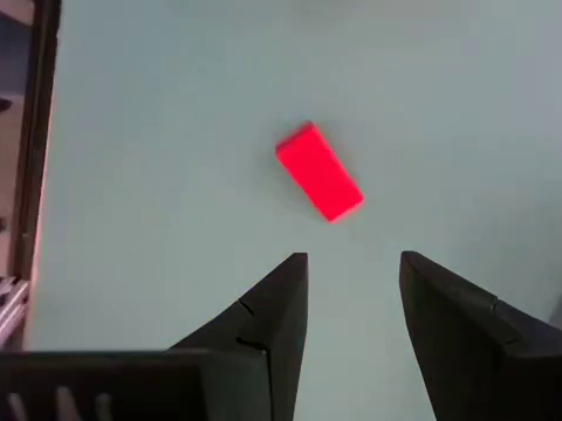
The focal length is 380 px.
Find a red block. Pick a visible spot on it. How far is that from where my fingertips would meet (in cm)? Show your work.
Where the fingertips would meet: at (363, 275), depth ≈ 10.9 cm
Red block: at (307, 157), depth ≈ 23.4 cm
Forward = object depth - fingertip depth = 23.4 - 10.9 = 12.5 cm
Right of the fingertips ≈ -2.2 cm
Down from the fingertips ≈ -5.1 cm
Total distance = √(forward² + right² + down²) = √(12.5² + (-2.2)² + (-5.1)²) = 13.7 cm
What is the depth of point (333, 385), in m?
0.26
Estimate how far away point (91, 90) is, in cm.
26.1
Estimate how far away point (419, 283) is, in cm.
9.0
